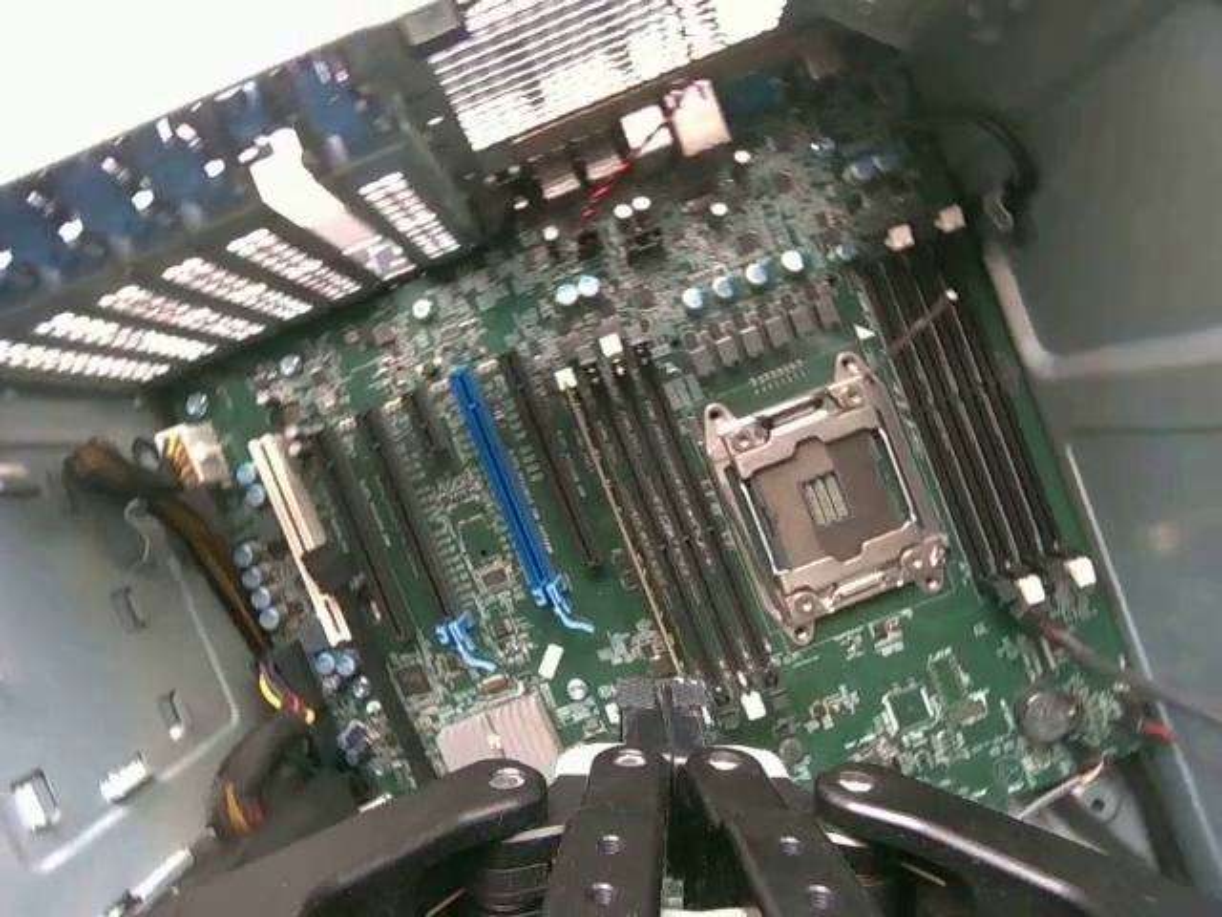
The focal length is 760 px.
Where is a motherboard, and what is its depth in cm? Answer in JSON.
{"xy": [707, 434], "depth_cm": 29.9}
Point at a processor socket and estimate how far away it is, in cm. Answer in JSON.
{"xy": [821, 486], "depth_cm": 29.8}
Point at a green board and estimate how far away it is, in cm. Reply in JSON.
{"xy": [909, 679], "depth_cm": 30.2}
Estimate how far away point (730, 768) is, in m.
0.109
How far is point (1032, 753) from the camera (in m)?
0.304
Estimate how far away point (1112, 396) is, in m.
0.254
